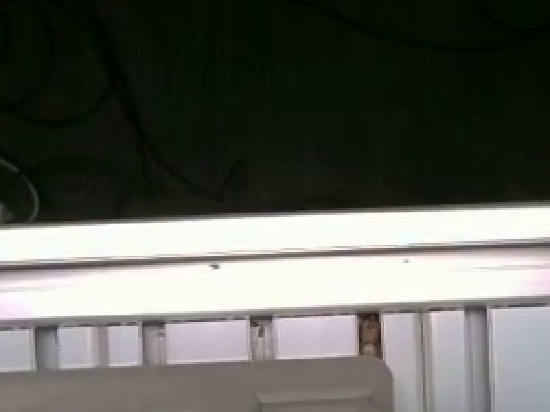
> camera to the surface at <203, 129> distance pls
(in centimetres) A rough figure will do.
112
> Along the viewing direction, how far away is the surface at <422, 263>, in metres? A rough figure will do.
0.27
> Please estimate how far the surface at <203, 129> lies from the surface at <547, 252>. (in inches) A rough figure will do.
35
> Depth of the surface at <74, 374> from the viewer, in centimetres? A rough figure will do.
26
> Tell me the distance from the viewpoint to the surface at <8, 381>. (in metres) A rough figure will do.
0.26
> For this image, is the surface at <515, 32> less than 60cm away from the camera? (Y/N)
N
